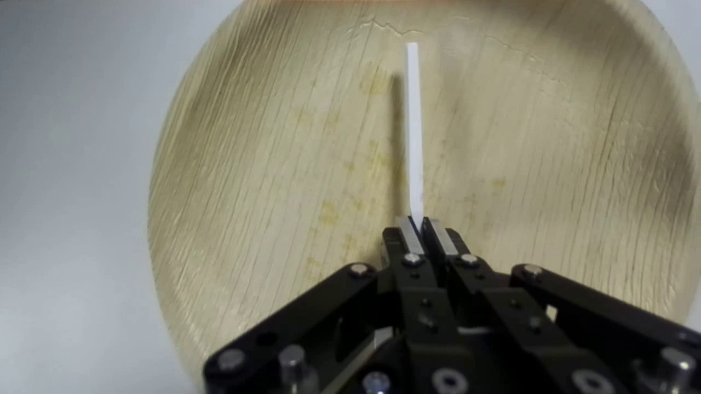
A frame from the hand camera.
(1) The surface at 46,267 and the surface at 655,76: which one is nearer to the camera?
A) the surface at 46,267
B) the surface at 655,76
Solution: B)
(2) What is the depth value of the surface at 689,289?
A) 17.3 cm
B) 3.3 cm
C) 5.7 cm
D) 9.9 cm
Solution: A)
(3) depth from camera for the round plate at 246,180
A) 18.4 cm
B) 37.2 cm
Solution: A)
(4) Say which is more distant from the camera: the surface at 546,109 or the surface at 378,376.
A) the surface at 546,109
B) the surface at 378,376
Solution: A)
(5) From the camera, how far is the surface at 199,289?
A) 17.8 cm
B) 26.7 cm
C) 11.8 cm
D) 40.2 cm
Solution: A)
(6) Kindly provide the distance between the surface at 546,109 and the round plate at 246,180.
A) 10.2 cm
B) 7.0 cm
C) 21.7 cm
D) 14.9 cm
Solution: D)
